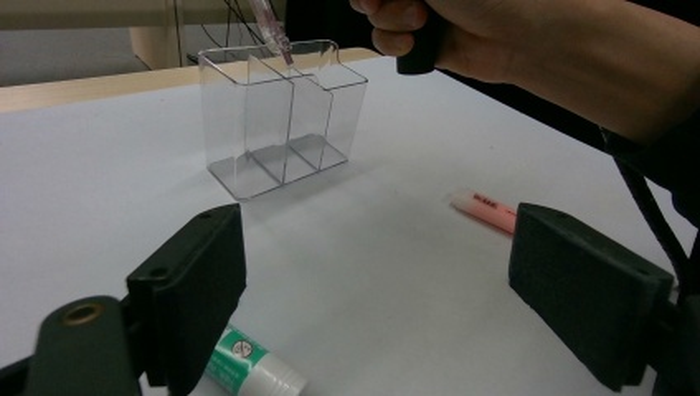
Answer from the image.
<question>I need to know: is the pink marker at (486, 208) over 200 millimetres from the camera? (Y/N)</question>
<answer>Y</answer>
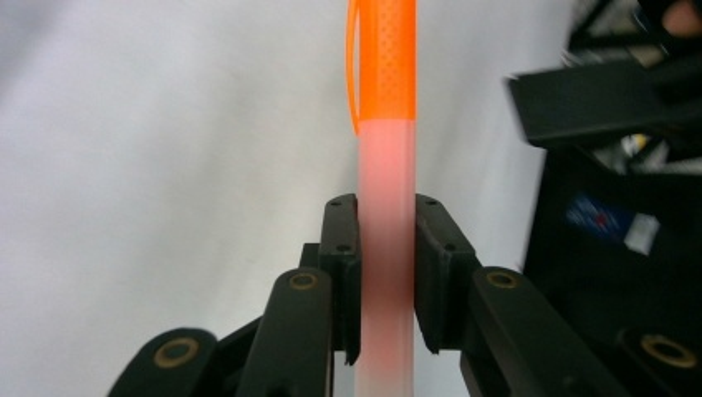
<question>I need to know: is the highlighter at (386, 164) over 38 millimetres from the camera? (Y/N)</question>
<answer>Y</answer>
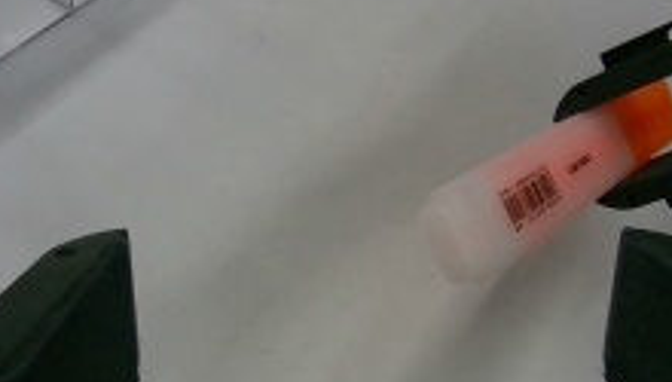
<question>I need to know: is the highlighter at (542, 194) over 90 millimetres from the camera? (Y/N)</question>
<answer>Y</answer>
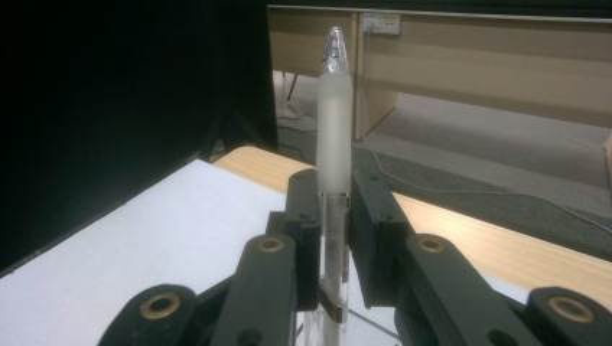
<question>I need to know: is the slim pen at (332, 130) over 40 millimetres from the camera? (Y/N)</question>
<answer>Y</answer>
